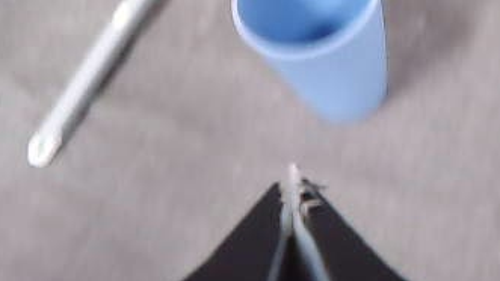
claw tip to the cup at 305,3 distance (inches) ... 12
